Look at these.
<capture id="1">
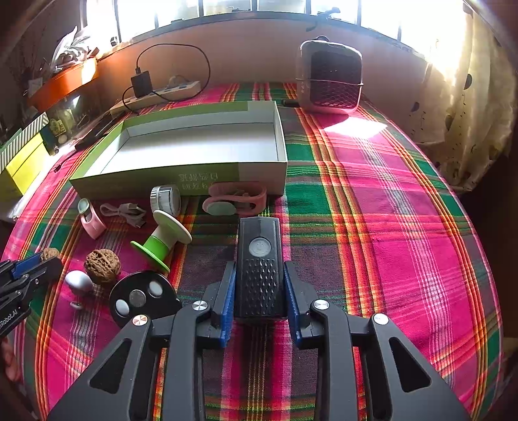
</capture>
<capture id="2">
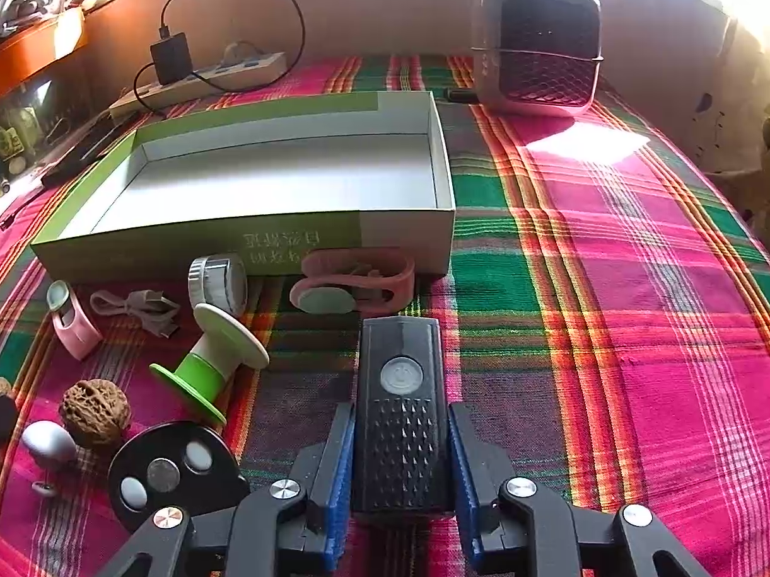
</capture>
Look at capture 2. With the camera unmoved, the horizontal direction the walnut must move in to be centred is right.
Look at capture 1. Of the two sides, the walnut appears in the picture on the left.
